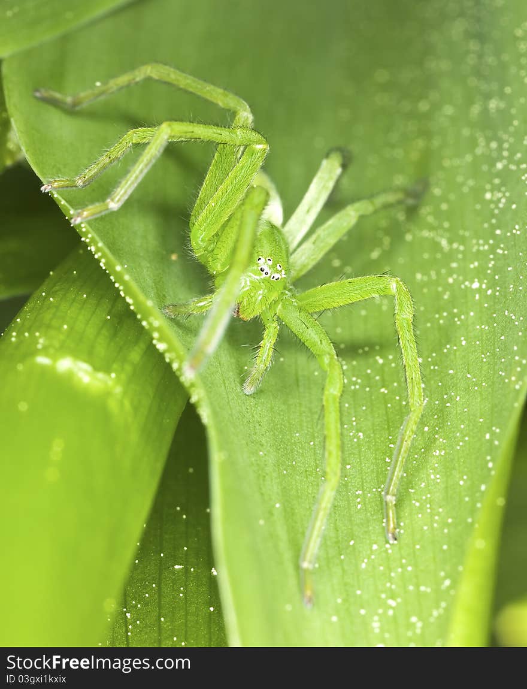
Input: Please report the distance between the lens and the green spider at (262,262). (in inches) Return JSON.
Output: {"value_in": 2.2}
